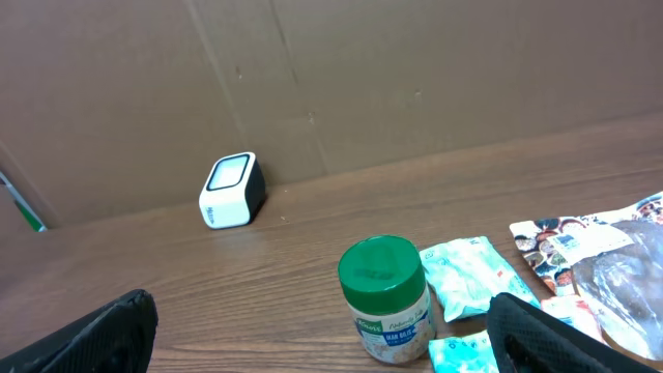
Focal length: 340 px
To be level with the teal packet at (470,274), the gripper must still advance 16.9 centimetres.
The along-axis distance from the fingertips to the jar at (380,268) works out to 13.5 centimetres.
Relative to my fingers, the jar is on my right.
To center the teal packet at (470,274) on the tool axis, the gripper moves 12.6 centimetres right and 12.6 centimetres down.
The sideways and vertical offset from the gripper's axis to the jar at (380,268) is 3.9 centimetres right and 9.3 centimetres down.
